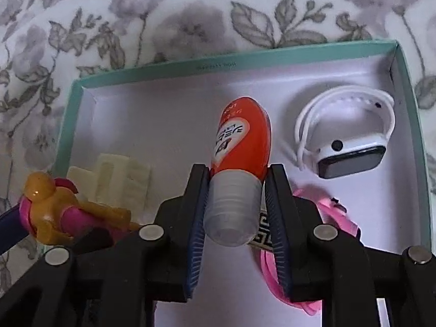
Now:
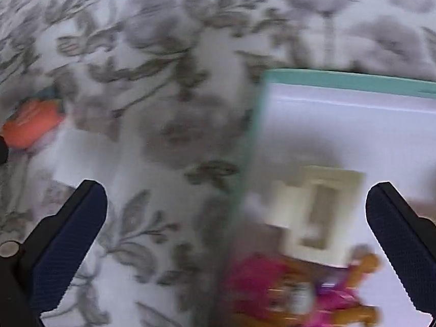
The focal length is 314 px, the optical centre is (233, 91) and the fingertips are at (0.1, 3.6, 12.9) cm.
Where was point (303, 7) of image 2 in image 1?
[126, 15]
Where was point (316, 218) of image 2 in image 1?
[101, 194]
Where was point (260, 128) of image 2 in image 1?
[72, 128]
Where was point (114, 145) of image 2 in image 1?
[10, 158]
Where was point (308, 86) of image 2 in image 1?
[105, 86]
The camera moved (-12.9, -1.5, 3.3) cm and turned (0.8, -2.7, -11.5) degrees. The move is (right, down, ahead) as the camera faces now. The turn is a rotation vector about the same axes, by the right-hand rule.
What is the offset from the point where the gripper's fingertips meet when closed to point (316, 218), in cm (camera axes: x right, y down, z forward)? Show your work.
Same point in image 1: (101, 194)
Lens distortion: too large to triangulate
Estimated depth ≈ 14.7 cm
Right of the camera ≈ 4.2 cm
Down from the camera ≈ 6.5 cm
Offset = (right, down, depth) - fingertips = (4.2, 6.5, 14.7) - (0.1, 3.6, 12.9) = (4.1, 2.9, 1.8) cm
If I closed now, would that point be between the fingertips? no
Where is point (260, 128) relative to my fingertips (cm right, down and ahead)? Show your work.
Same point in image 1: (72, 128)
Lens distortion: too large to triangulate
Estimated depth ≈ 18.4 cm
Right of the camera = (x - centre x) * depth / focal length = (260 - 233) * 18.4 / 314 = 1.6 cm
Down from the camera = (y - centre y) * depth / focal length = (128 - 91) * 18.4 / 314 = 2.2 cm
Offset = (right, down, depth) - fingertips = (1.6, 2.2, 18.4) - (0.1, 3.6, 12.9) = (1.5, -1.4, 5.5) cm
If I closed now, would that point be between the fingertips? no
